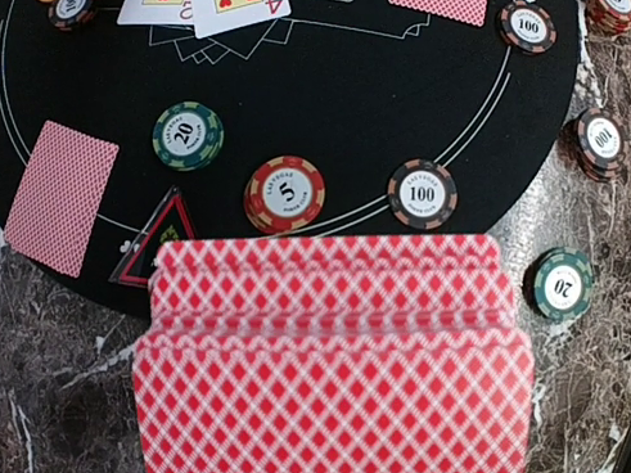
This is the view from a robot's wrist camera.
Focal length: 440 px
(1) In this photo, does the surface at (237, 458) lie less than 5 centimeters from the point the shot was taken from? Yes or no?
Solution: No
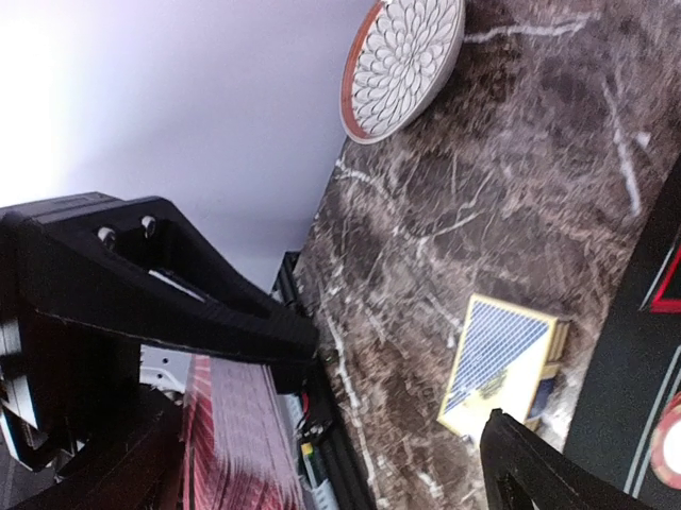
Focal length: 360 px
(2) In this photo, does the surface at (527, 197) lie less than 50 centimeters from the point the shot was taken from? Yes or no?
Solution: Yes
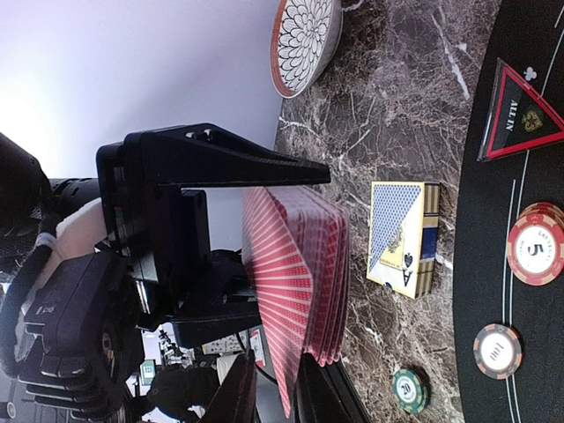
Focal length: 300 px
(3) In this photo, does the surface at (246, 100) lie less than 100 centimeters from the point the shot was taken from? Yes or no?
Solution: Yes
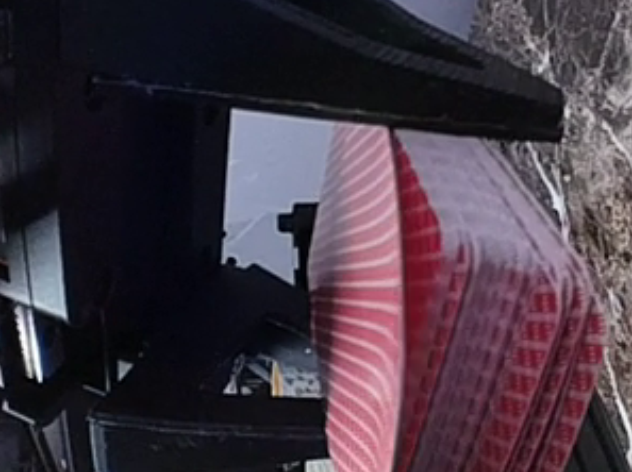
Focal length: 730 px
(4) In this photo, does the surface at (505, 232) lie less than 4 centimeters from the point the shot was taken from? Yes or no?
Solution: No
